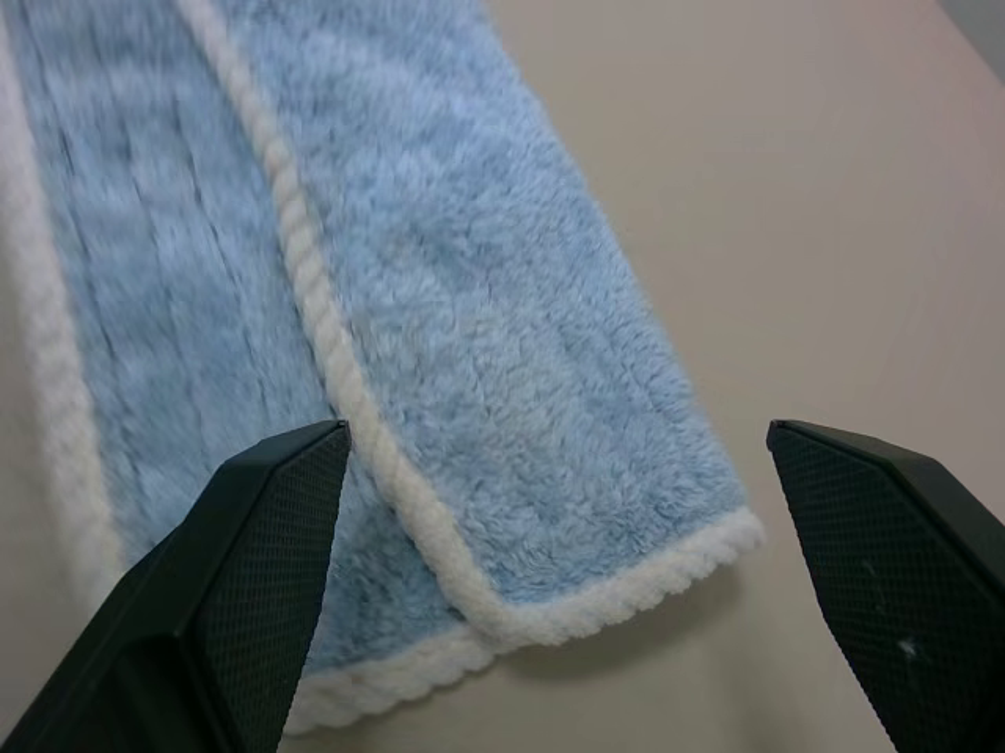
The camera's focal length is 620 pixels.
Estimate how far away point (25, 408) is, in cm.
10.1
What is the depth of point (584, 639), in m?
0.123
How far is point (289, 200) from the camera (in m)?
0.128
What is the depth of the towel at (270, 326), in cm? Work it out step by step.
True size ≈ 12.8 cm
Opposite edges: (38, 412), (596, 206)
Size in the image = sqrt((596 - 38)^2 + (412 - 206)^2) = 595 px
Distance from the camera = focal length * true size / size in the image = 620 * 12.8 / 595 = 13.3 cm
